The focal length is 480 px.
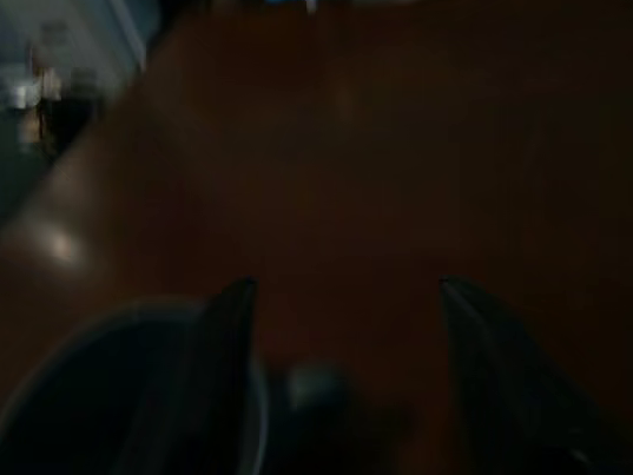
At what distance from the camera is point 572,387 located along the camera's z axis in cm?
7.2

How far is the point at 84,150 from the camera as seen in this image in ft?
1.26

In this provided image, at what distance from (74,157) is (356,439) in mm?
318

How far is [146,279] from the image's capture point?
0.911ft

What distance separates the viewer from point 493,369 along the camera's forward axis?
79 mm

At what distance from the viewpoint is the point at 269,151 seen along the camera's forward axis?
33.1cm

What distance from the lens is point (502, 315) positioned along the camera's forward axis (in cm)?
9.1

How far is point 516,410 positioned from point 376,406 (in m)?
0.14

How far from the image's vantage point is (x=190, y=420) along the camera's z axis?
0.07 metres

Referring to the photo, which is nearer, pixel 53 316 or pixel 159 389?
pixel 159 389

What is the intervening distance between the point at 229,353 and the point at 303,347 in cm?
15.1

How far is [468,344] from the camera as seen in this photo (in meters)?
0.09

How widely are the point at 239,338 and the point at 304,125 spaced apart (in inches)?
10.87

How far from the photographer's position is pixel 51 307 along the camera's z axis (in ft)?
0.92

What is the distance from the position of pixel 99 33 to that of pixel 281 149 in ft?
3.46

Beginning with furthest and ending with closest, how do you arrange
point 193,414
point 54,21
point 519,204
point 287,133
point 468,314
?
point 54,21 → point 287,133 → point 519,204 → point 468,314 → point 193,414

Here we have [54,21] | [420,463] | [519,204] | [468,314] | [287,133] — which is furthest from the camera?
[54,21]

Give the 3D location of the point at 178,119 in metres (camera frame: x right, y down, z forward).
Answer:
(-0.113, -0.096, 0.386)

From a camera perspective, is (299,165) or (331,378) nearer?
(331,378)

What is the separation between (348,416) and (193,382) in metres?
0.14

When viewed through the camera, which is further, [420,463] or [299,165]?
[299,165]

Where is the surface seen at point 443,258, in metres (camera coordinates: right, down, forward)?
(0.063, 0.011, 0.241)

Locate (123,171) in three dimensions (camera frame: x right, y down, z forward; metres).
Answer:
(-0.146, -0.050, 0.355)
